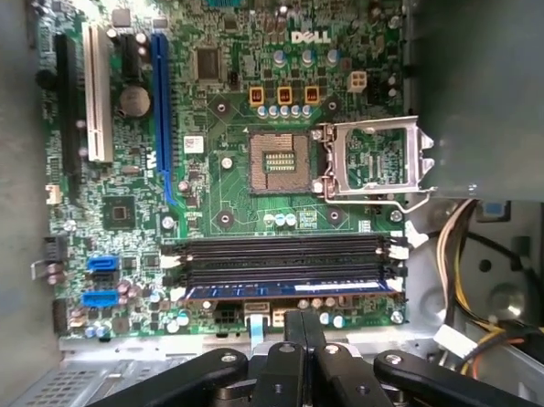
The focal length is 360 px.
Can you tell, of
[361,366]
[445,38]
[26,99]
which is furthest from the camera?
[26,99]

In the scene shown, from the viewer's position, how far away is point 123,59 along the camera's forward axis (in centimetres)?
23.4

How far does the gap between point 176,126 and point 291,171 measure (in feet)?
0.270

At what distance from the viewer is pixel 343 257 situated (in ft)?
0.804

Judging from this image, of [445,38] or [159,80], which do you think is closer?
[445,38]

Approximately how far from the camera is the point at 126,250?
0.246 metres

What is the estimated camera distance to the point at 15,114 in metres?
0.220

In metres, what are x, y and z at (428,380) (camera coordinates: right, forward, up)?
(0.042, 0.095, -0.048)

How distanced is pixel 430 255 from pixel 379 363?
0.574ft

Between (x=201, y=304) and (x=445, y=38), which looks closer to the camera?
(x=445, y=38)

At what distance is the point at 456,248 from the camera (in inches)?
9.85

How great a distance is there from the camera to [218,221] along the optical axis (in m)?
0.246

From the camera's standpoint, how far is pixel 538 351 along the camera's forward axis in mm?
197

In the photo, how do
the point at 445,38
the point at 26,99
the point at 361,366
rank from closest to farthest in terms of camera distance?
the point at 361,366 → the point at 445,38 → the point at 26,99

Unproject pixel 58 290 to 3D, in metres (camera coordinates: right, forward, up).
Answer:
(-0.146, 0.245, -0.060)

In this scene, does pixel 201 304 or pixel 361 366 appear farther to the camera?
pixel 201 304

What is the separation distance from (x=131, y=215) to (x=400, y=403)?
0.664 ft

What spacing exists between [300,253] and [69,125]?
6.80 inches

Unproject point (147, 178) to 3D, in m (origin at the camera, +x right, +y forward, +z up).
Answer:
(-0.084, 0.245, 0.017)

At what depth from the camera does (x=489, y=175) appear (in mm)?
169

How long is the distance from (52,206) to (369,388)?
0.774 feet

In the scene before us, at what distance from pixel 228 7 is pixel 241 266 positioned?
0.569 feet

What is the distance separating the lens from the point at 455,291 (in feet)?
0.828
